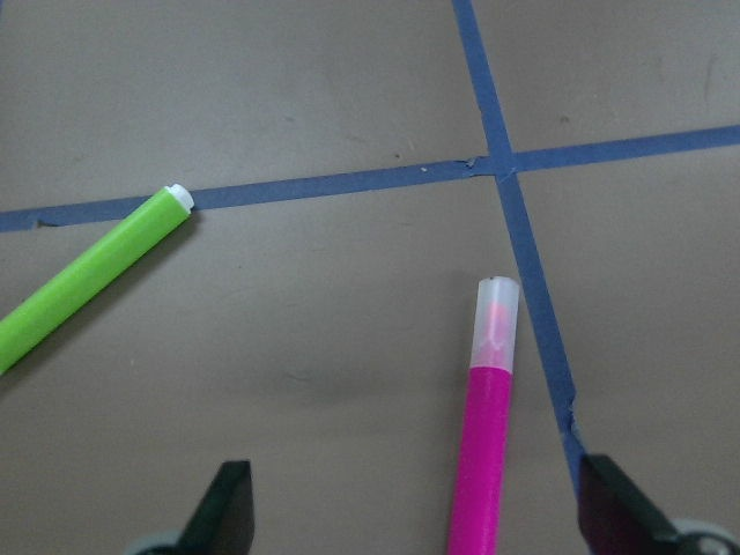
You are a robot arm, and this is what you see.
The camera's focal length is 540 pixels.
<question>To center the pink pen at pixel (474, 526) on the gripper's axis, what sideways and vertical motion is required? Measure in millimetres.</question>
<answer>21 millimetres to the right, then 25 millimetres down.</answer>
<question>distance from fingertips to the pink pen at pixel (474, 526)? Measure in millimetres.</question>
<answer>Approx. 35 millimetres.</answer>
